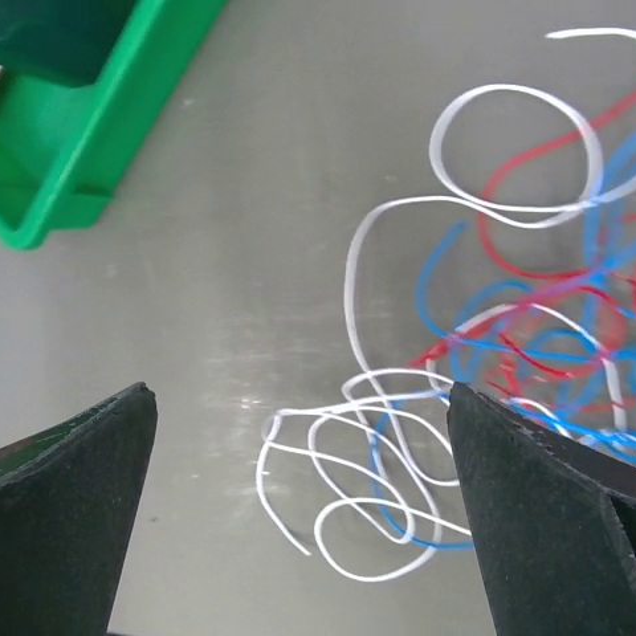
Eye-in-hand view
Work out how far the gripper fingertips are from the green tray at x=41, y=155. 322 mm
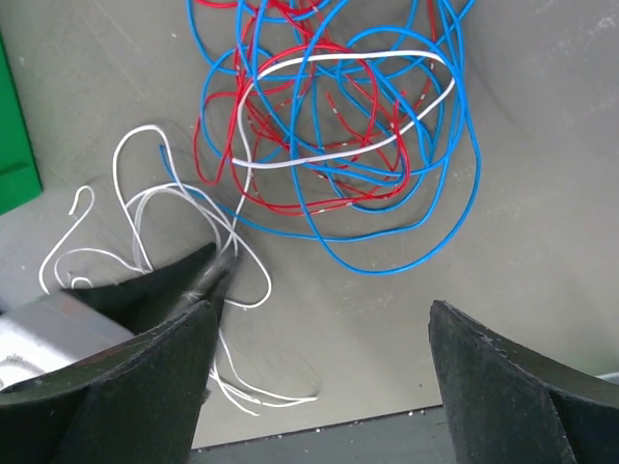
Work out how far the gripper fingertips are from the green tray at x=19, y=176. 308 mm
